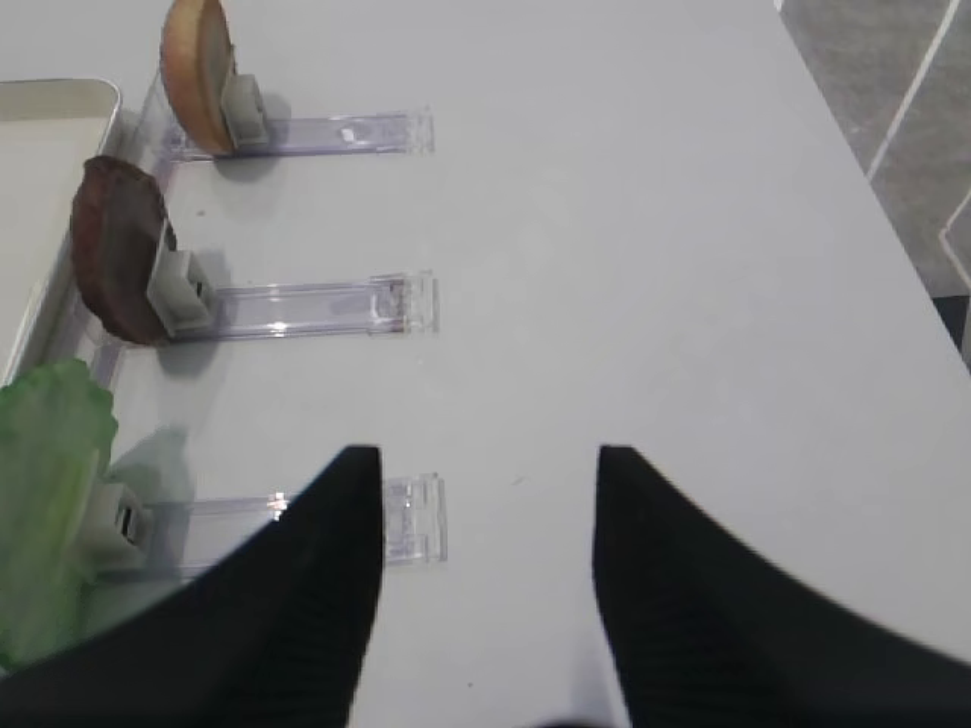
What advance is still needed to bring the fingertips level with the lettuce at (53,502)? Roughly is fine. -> That'd be 13 centimetres.
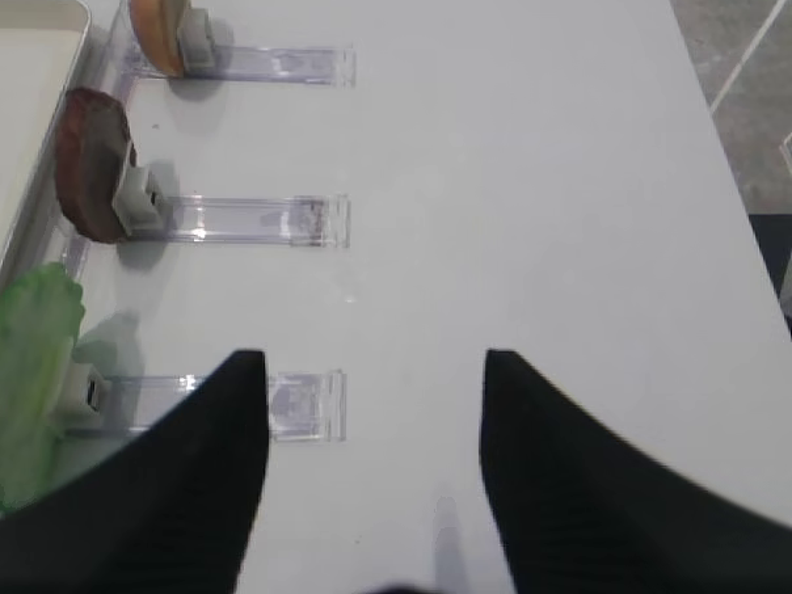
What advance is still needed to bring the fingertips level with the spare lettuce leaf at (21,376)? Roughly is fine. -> That'd be 14 centimetres.
